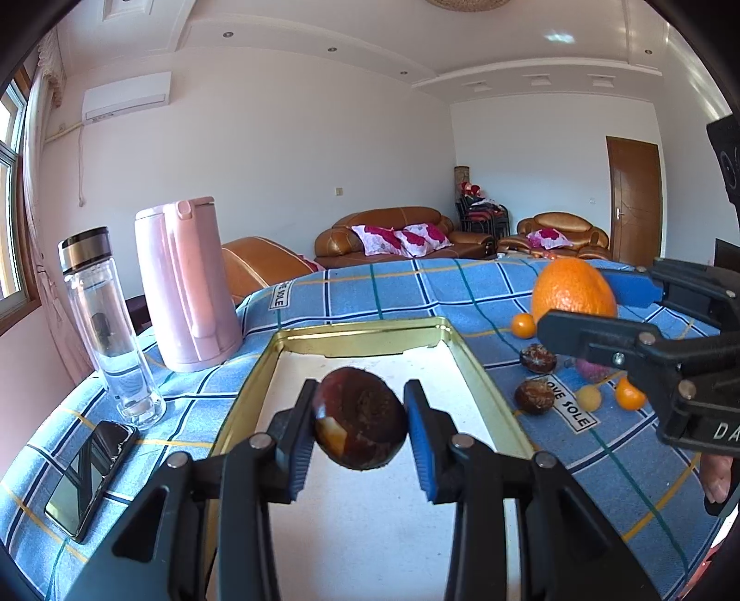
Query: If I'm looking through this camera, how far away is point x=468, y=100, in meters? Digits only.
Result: 3.43
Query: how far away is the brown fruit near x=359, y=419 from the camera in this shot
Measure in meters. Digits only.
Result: 0.09
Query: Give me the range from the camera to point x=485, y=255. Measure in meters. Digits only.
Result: 3.16
